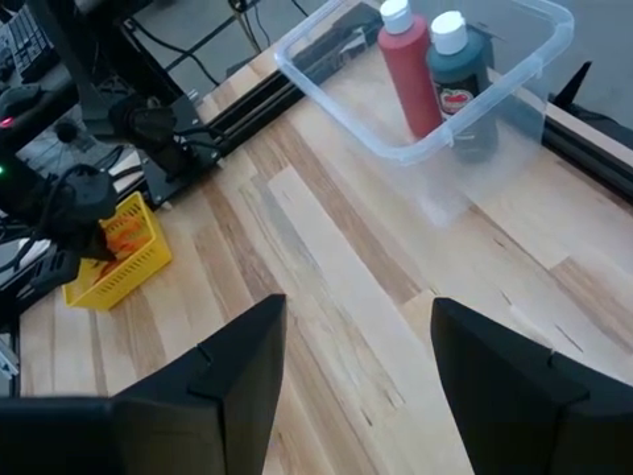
Range to point [87, 363]? Tell me briefly.
Point [87, 363] sits about 571 millimeters away.

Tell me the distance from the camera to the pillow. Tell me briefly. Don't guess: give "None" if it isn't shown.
None

Is point [197, 49] out past 3600 millimeters from the camera? Answer yes or no.
no

